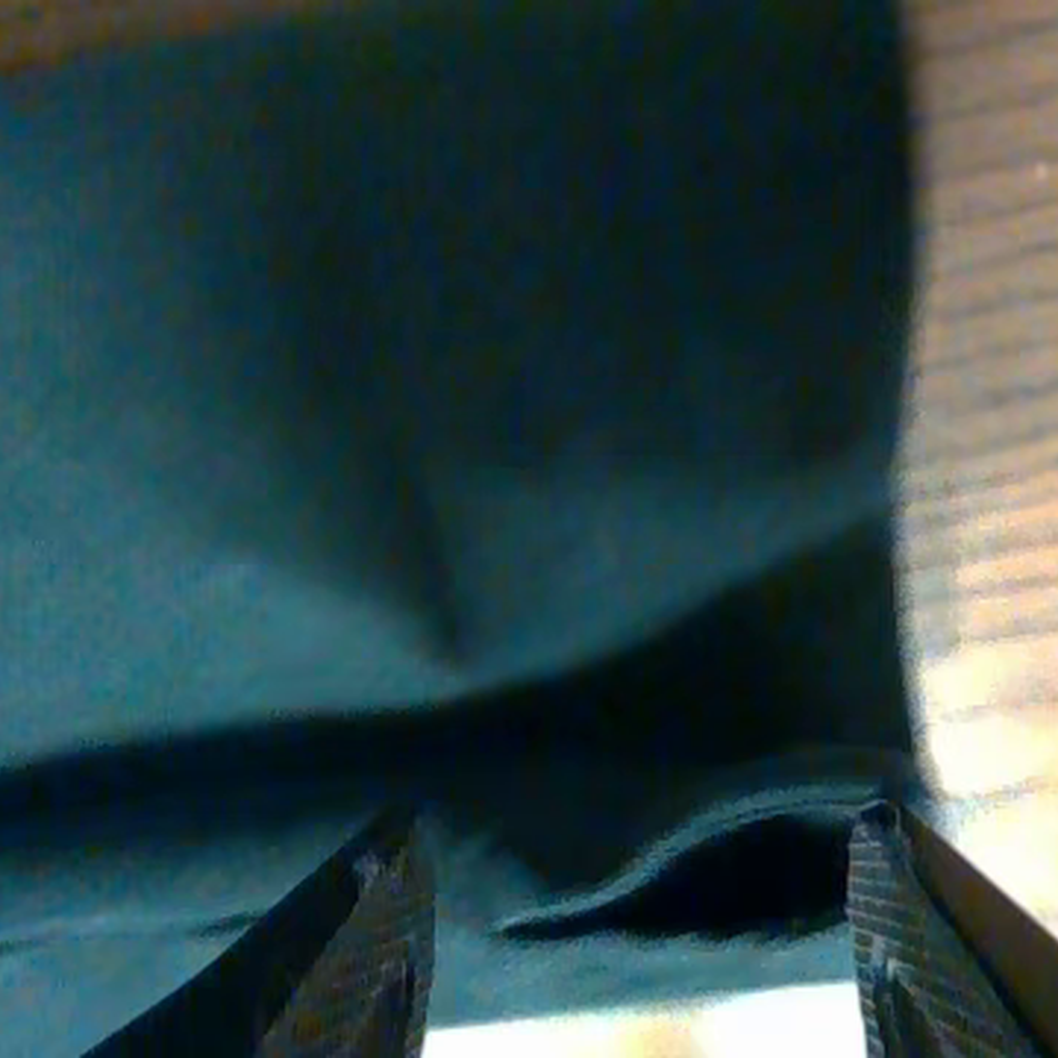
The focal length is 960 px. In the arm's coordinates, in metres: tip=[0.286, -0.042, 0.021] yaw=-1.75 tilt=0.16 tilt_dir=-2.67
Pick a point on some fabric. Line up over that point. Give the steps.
Fabric: at (307, 368)
Where the gripper would land: (607, 642)
Gap right in the image ≈ -0.032 m
Gap up in the image ≈ 0.040 m
Image right, in the arm's axes = (cos(yaw), sin(yaw)) = (cos(-1.75), sin(-1.75)) = (-0.178, -0.984)
Image up, in the arm's axes = (-sin(yaw), cos(yaw)) = (0.984, -0.178)
Move = gap right × image right + gap up × image up = -0.032 × (-0.178, -0.984) + 0.040 × (0.984, -0.178) = (0.045, 0.024) m
New position = tip + move = (0.286, -0.042) + (0.045, 0.024) = (0.331, -0.018) m
Length of the move = √(0.045² + 0.024²) = 0.051 m
Lined up before moving (within 0.02 m)? 0.051 ≥ 0.02, so no
